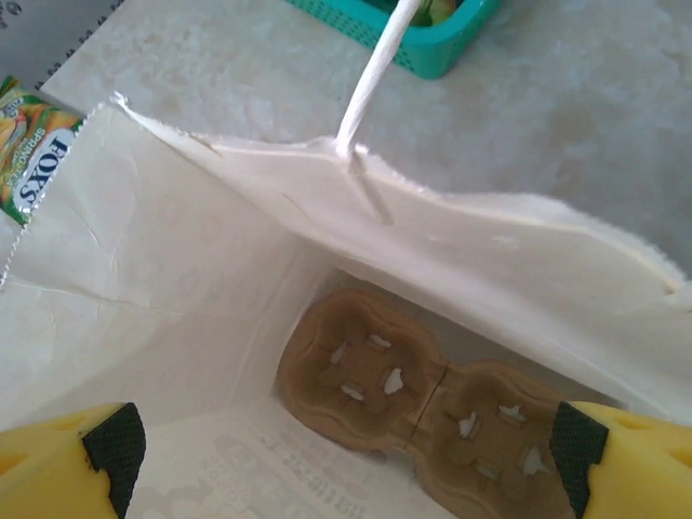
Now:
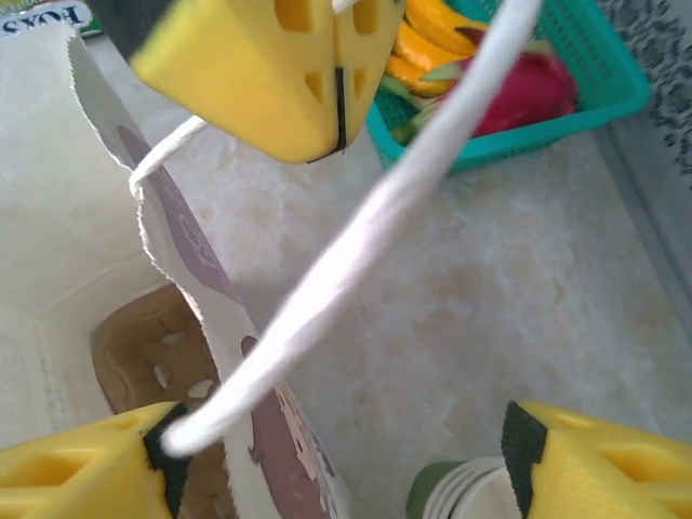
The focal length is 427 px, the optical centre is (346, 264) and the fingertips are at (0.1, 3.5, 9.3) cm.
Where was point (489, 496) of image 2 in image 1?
out of view
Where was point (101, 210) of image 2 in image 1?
[229, 280]
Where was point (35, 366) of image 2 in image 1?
[261, 448]
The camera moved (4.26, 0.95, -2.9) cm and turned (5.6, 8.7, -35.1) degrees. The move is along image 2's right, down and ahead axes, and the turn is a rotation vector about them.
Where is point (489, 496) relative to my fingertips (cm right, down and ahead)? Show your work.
Same point in image 1: out of view, so can't triangulate
Estimated depth ≈ 29.3 cm
Right of the camera ≈ 9.9 cm
Down from the camera ≈ 16.2 cm
From the fingertips = (right, down, depth) − fingertips = (9.9, 16.2, 29.3) − (0.1, 3.5, 9.3) = (9.8, 12.7, 20.0) cm
Would the fingertips close on that exact spot? no
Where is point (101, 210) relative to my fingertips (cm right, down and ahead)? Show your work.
Same point in image 1: (229, 280)
Lens distortion: small
With the camera's turn undone = (229, 280) rotated by (-5.6, -8.7, 35.1) degrees = (160, 227)
Shift in x = 160 − 101 = 59 px
Pixels from centre = 160 − 346 = -186 px
Depth = (focal length × move right − pixels from centre × move ahead) / shift = (427 × 4.26 − (-186) × (-2.9)) / 59 = (1819.02 − 539.4) / 59 = 1279.62 / 59 = 21.7 cm
Right of the camera ≈ -12.6 cm
Down from the camera ≈ -2.8 cm
From the fingertips = (right, down, depth) − fingertips = (-12.6, -2.8, 21.7) − (0.1, 3.5, 9.3) = (-12.7, -6.3, 12.4) cm
Would the fingertips close on that exact spot? no
